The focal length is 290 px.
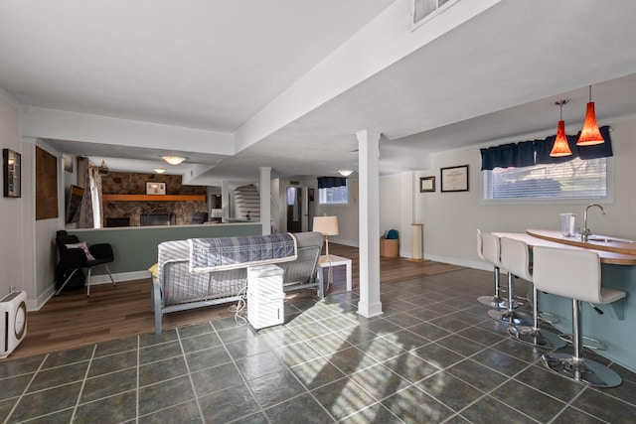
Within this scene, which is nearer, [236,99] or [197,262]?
[197,262]

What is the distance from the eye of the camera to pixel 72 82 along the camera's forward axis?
2.73 meters

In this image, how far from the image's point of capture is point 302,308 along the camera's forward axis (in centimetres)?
343

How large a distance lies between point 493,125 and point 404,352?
3.38 metres

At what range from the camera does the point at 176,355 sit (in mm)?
2348

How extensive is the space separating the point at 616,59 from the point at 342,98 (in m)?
1.64

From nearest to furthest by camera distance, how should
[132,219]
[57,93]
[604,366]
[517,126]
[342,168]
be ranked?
[604,366] < [57,93] < [517,126] < [342,168] < [132,219]

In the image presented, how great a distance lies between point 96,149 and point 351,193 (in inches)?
242

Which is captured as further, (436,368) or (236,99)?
(236,99)

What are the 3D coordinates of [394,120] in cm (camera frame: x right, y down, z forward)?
(75, -90, 286)

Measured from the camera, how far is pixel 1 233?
2.86m

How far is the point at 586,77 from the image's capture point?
6.15 feet

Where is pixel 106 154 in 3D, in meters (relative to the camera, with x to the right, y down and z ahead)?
(-3.41, -0.93, 4.68)

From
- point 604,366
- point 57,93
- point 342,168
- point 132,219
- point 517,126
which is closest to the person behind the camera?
point 604,366

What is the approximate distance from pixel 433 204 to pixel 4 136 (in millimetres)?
6620

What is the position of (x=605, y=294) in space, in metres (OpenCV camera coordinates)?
(1.93, 0.55, 1.95)

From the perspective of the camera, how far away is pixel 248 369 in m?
2.15

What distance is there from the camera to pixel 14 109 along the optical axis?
321 centimetres

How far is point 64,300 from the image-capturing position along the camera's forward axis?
3781 mm

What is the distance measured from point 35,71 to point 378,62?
2919 mm

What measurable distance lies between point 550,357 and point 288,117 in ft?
9.91

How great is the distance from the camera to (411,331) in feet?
9.14

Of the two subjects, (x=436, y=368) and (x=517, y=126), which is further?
(x=517, y=126)
